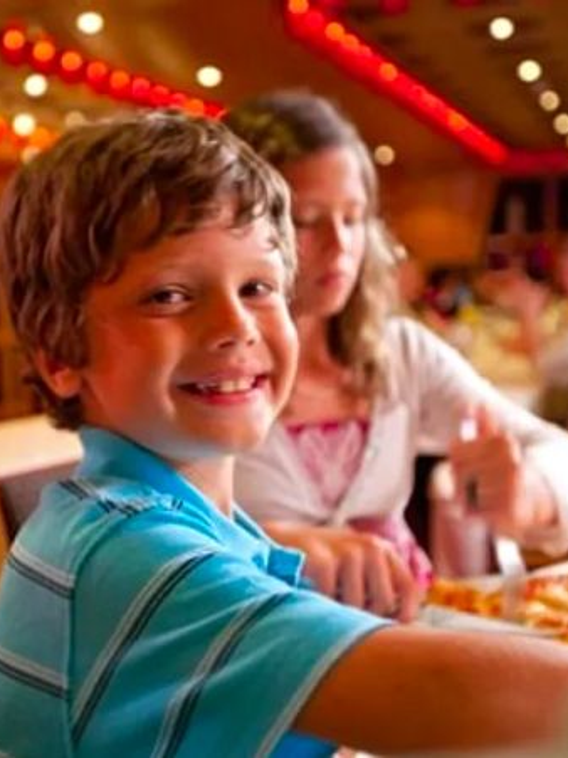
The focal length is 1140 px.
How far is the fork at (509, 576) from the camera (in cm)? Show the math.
Opposite edges: (503, 535), (514, 620)
Actual span ≈ 9.1 cm
Apparent span = sqrt((514 - 503)^2 + (620 - 535)^2) = 86 px
Distance = focal length * actual span / apparent span = 1140 * 9.1 / 86 = 120.6 cm
